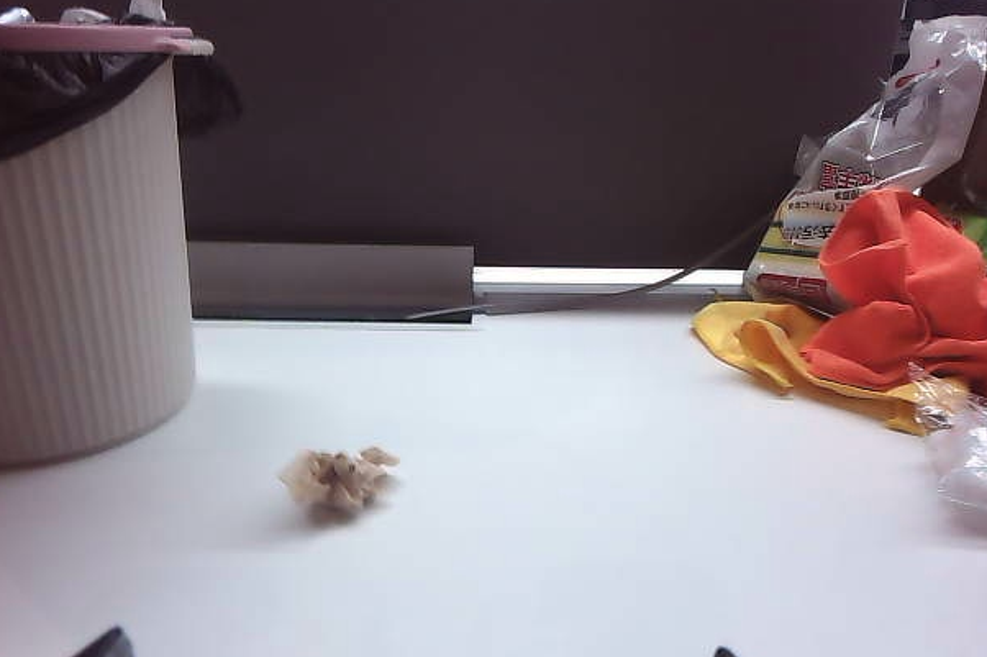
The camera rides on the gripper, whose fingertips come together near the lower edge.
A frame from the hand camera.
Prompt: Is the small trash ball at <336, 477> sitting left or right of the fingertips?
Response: left

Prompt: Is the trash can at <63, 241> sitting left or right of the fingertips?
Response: left

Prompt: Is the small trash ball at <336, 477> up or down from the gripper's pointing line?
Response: down

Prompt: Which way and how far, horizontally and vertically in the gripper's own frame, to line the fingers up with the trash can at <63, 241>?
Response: left by 24.0 cm / down by 8.6 cm

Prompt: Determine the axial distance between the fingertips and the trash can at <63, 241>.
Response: 33.0 cm

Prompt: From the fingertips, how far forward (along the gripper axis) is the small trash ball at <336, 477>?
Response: 26.1 cm

